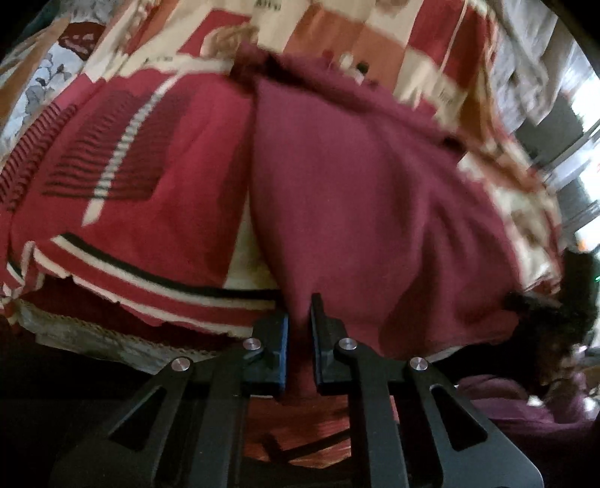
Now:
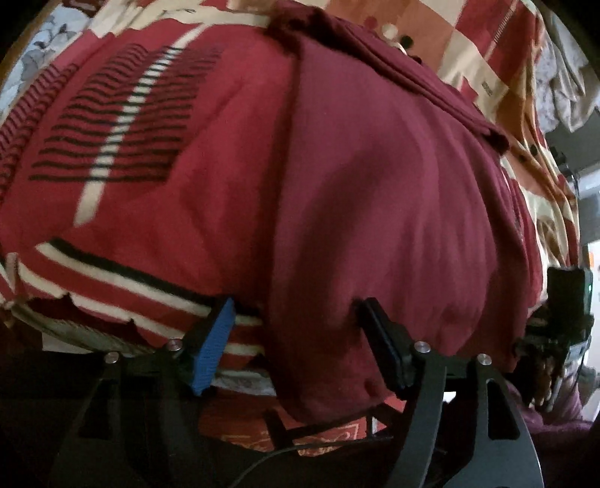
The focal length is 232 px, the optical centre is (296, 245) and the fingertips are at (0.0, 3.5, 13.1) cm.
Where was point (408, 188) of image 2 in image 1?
[361, 196]
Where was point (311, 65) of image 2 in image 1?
[266, 103]
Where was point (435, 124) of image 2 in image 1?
[384, 139]
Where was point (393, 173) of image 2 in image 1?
[346, 185]
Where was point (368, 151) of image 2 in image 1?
[320, 169]
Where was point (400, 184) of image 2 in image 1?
[352, 193]
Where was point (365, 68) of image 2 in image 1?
[317, 99]
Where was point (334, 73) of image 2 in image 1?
[287, 107]
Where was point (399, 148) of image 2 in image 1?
[350, 163]
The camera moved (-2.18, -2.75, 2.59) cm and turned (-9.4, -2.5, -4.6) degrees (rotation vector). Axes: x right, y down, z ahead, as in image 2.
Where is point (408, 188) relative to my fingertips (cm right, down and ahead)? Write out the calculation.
Same point in image 1: (361, 196)
Lens distortion: too large to triangulate
Depth by eye ≈ 13.9 cm
Right of the camera ≈ 7.5 cm
Down from the camera ≈ -3.8 cm
Offset = (right, down, depth) - fingertips = (7.5, -3.8, 13.9) - (0.0, 3.5, 13.1) = (7.5, -7.3, 0.8) cm
Between the fingers? no
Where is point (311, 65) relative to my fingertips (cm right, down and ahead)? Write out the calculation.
Same point in image 1: (266, 103)
Lens distortion: too large to triangulate
Depth by eye ≈ 14.9 cm
Right of the camera ≈ 1.2 cm
Down from the camera ≈ -14.9 cm
Offset = (right, down, depth) - fingertips = (1.2, -14.9, 14.9) - (0.0, 3.5, 13.1) = (1.2, -18.4, 1.8) cm
Between the fingers? no
